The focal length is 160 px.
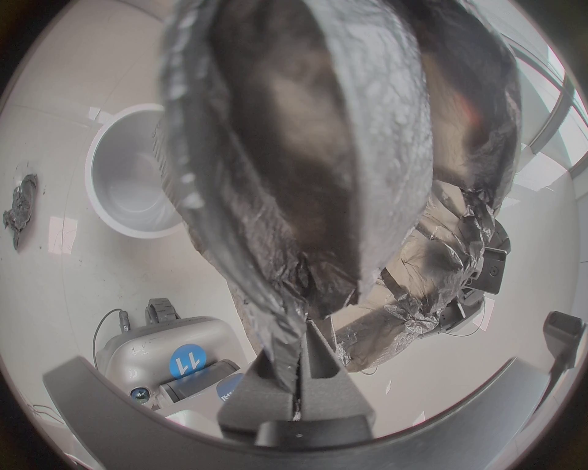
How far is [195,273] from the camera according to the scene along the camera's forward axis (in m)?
0.531

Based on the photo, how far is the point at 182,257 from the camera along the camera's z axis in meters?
0.479

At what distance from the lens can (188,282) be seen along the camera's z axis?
50.8 centimetres

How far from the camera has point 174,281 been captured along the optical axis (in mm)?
459

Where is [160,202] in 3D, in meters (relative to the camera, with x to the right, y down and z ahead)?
(-0.393, -0.093, 0.374)

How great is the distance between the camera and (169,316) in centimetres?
32.6

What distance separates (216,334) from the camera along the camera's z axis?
1.137ft

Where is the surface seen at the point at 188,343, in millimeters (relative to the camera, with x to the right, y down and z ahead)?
(-239, 247, 271)

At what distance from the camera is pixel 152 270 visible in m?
0.390

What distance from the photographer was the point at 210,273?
59.2 cm

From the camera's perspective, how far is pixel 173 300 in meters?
0.451
